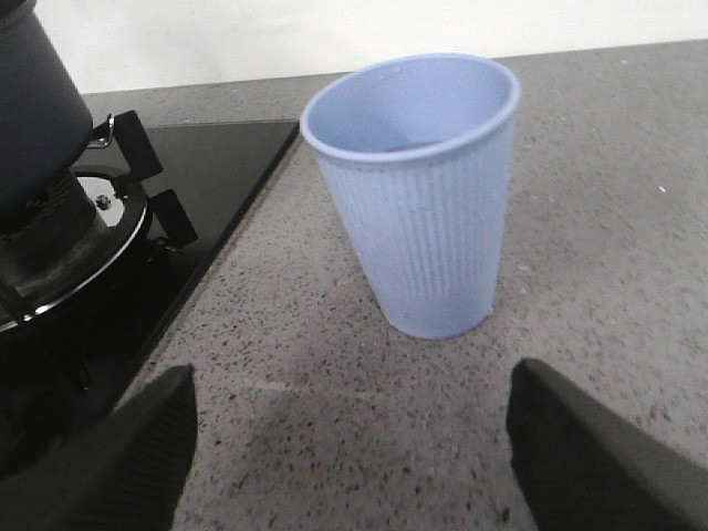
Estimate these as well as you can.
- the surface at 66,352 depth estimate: 28.7 cm.
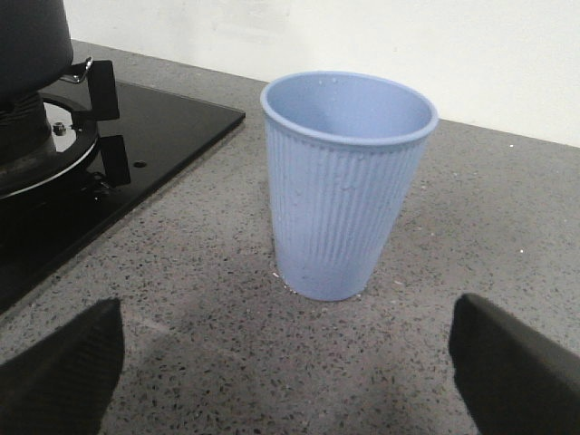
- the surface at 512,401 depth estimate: 9.0 cm.
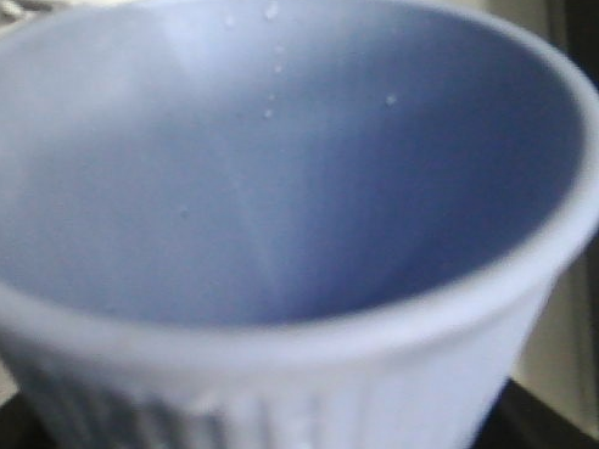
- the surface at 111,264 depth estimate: 10.3 cm.
